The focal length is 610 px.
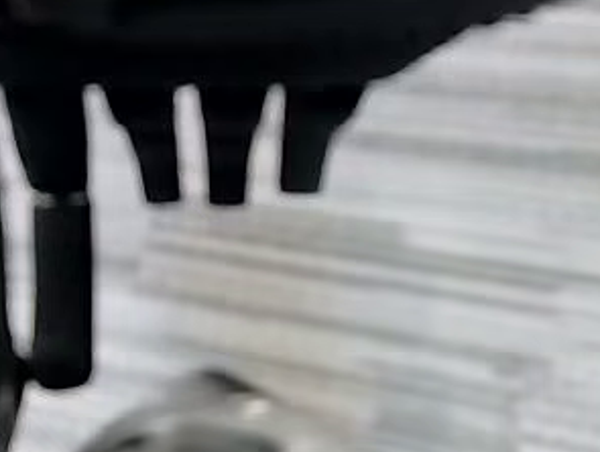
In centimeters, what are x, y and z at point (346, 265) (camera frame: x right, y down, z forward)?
(4.3, 3.8, 60.4)

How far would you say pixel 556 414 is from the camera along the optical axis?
1.842 ft

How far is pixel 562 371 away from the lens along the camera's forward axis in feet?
1.871

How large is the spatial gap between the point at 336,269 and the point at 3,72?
21.11 inches

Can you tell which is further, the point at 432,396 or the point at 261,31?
the point at 432,396

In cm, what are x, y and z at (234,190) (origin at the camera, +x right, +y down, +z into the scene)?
(-1.5, -0.8, 14.0)

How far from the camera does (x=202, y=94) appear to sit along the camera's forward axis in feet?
0.360

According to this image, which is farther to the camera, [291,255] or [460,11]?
[291,255]

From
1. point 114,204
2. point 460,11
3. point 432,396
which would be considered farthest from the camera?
point 114,204

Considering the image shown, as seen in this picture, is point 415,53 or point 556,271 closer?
point 415,53

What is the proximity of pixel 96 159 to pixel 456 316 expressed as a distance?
41.2 cm

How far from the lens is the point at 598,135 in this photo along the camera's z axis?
0.625 m

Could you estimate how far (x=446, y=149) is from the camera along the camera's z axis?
0.628 metres

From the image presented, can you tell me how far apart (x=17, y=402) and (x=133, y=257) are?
0.528 metres

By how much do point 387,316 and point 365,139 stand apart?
0.593 feet

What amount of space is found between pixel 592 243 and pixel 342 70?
580mm

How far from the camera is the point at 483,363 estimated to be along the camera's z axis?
0.572 meters

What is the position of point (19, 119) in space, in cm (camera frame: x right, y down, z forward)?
(-5.4, -2.0, 11.1)

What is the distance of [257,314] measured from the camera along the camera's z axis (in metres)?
0.601

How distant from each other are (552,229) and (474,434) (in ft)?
0.658

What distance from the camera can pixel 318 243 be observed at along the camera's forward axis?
61.3cm

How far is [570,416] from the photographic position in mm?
561

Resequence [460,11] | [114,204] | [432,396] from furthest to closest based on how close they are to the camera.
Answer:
[114,204], [432,396], [460,11]
